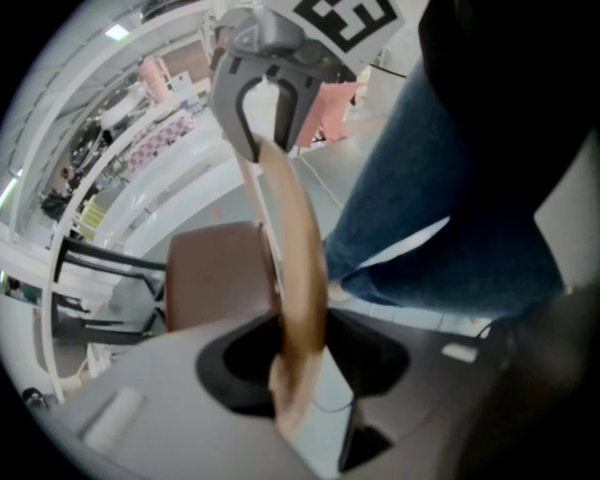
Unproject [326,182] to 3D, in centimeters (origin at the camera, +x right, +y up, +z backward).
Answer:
(18.6, 41.1, -95.9)

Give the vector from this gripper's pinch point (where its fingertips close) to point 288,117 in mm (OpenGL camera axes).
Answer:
(-21, 180, -9)

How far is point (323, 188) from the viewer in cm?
94.0

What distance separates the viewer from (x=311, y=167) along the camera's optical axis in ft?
3.31

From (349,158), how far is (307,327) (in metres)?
1.29

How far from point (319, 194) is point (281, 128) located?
825mm

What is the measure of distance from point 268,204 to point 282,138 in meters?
0.82

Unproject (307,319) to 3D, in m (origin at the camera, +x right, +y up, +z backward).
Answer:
(0.004, -0.049, -0.079)

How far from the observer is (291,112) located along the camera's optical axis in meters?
0.11

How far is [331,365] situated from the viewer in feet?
1.86

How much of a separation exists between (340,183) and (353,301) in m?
0.79

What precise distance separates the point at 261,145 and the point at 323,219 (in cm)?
76.5

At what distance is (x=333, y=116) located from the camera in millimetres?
939

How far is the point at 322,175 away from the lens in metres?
0.98

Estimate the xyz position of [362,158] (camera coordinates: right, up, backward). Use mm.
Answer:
(532, 698, -1062)

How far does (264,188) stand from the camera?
38.27 inches

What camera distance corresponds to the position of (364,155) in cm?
108.2

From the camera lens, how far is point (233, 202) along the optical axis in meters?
0.94

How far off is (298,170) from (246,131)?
38.82 inches
